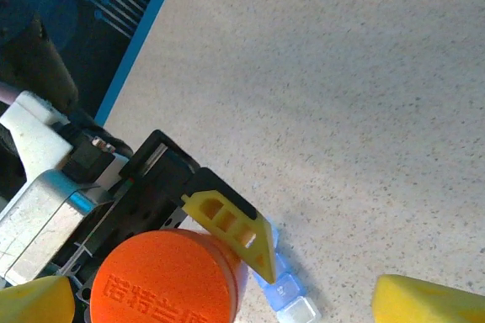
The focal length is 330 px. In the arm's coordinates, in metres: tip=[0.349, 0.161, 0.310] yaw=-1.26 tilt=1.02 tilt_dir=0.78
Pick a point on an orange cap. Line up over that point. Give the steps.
Orange cap: pixel (163, 299)
Going straight down, the gripper lands at: (404, 303)
Offset right in the image ≈ -0.027 m
Offset up in the image ≈ -0.001 m
Image right, in the arm's axes = (cos(yaw), sin(yaw)) = (cos(-1.26), sin(-1.26)) = (0.306, -0.952)
Image up, in the arm's axes = (-sin(yaw), cos(yaw)) = (0.952, 0.306)
Move = offset right × image right + offset up × image up = -0.027 × (0.306, -0.952) + (-0.001) × (0.952, 0.306) = (-0.009, 0.025) m
New position = tip + move = (0.349, 0.161) + (-0.009, 0.025) = (0.340, 0.186) m
Distance to move = √((-0.009)² + 0.025²) = 0.027 m
Already lined up (within 0.02 m)? 0.027 ≥ 0.02, so no
